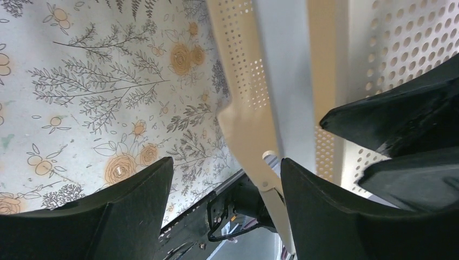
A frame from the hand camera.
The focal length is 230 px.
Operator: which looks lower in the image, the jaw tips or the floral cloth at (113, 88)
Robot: The jaw tips are lower in the image.
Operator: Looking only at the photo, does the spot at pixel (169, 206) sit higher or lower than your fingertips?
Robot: In the photo, the spot at pixel (169, 206) appears lower than the fingertips.
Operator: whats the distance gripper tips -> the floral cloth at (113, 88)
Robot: Straight-line range from the fingertips to the floral cloth at (113, 88): 175 mm.
